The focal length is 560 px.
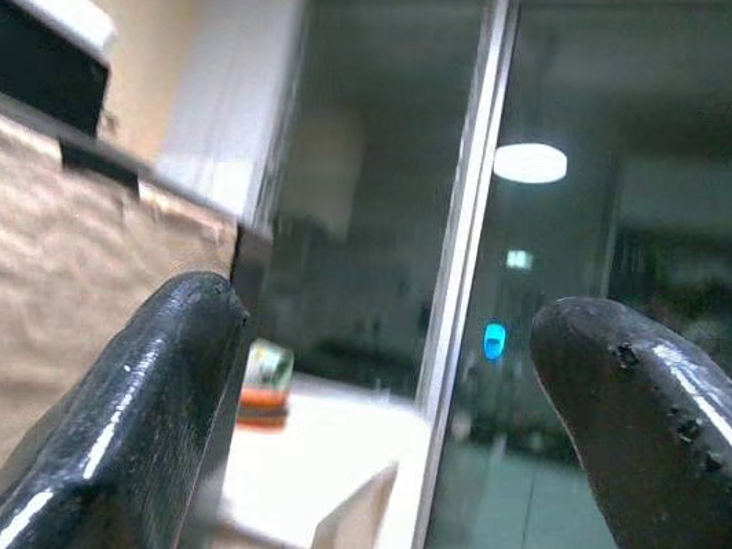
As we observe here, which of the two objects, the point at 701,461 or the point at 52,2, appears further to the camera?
the point at 52,2

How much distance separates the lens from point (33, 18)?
41.8 cm

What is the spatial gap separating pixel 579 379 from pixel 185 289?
6.2 centimetres

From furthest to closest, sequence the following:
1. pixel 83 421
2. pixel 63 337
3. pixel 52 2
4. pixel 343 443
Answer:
pixel 343 443, pixel 52 2, pixel 63 337, pixel 83 421

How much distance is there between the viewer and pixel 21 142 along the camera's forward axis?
27.3 centimetres

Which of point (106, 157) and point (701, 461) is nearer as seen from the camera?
point (701, 461)

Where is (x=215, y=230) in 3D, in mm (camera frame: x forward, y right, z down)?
(453, -126, -37)

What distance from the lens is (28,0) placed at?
41.0 centimetres

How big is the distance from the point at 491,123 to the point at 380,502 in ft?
2.431

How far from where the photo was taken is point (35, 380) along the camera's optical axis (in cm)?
29.8

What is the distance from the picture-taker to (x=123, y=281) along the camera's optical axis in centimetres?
35.3

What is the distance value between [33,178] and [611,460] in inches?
11.84

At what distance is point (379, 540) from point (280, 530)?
1.422ft

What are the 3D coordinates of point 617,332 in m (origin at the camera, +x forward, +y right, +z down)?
(0.078, 0.035, 0.008)

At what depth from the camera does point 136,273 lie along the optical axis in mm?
364

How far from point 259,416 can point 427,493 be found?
0.353 meters

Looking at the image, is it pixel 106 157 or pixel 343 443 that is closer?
pixel 106 157

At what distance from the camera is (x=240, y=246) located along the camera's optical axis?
0.494 metres

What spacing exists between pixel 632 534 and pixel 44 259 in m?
0.305

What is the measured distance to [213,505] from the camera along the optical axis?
53.5 centimetres

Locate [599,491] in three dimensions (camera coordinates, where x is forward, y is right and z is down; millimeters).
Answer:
(85, 35, 33)

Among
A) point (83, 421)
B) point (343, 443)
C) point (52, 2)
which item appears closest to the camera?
point (83, 421)

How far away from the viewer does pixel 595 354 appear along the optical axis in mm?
81
